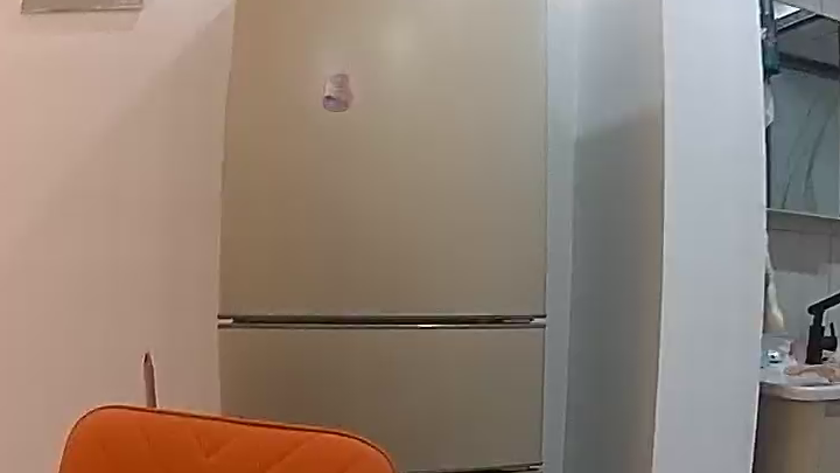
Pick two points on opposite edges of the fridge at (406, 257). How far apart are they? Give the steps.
Physical span ~ 51.8 cm
Edges: (219, 256), (546, 259)
Apparent span = sqrt((546 - 219)**2 + (259 - 256)**2) = 327 px
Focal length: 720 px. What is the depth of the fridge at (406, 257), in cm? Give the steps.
Depth = focal length * physical span / apparent span = 720 * 51.8 / 327 = 114.1 cm
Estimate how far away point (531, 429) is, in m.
1.17
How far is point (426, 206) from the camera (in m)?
1.11
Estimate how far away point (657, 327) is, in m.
1.33
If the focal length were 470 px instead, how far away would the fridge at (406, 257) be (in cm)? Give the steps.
Depth = focal length * physical span / apparent span = 470 * 51.8 / 327 = 74.5 cm
